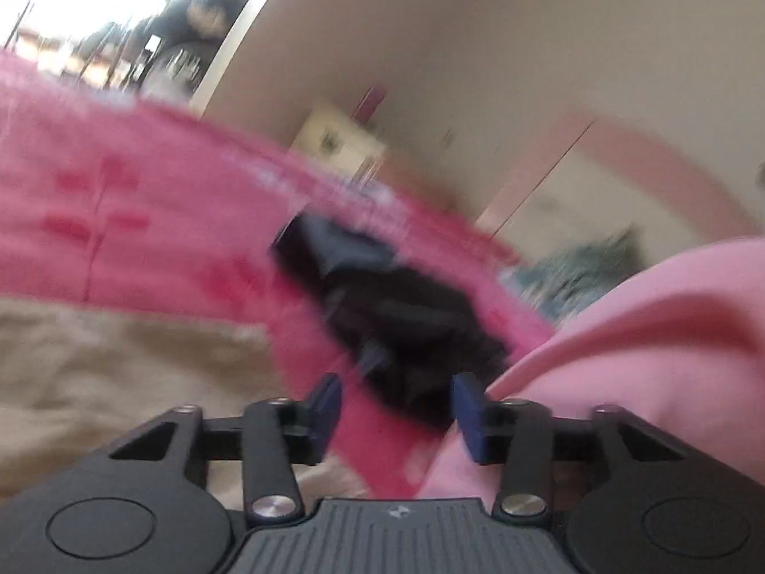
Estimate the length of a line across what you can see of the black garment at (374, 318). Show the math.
Actual size ≈ 9.4 cm
Endpoints: (344, 343), (427, 276)
Apparent size = √((427 − 344)² + (343 − 276)²) = 107 px
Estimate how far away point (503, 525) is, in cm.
5.2
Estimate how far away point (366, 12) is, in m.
1.527
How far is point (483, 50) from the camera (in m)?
1.548
